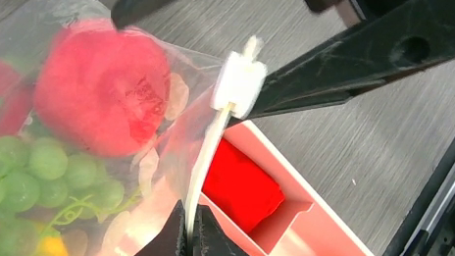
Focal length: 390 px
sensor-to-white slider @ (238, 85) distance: 10.4 cm
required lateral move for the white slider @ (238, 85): right
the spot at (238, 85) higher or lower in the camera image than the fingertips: higher
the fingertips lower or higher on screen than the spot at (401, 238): higher
